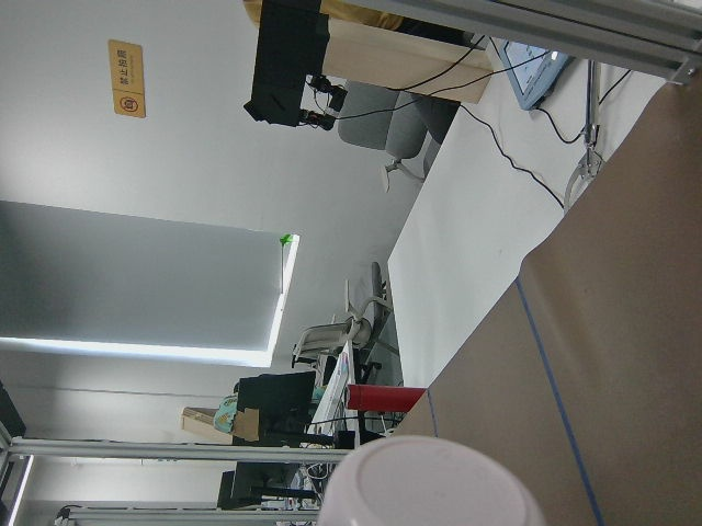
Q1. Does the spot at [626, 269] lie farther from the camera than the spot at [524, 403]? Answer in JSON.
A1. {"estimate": false}

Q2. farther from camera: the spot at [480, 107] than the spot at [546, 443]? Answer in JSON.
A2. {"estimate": true}

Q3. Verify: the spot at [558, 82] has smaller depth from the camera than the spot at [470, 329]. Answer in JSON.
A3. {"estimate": true}

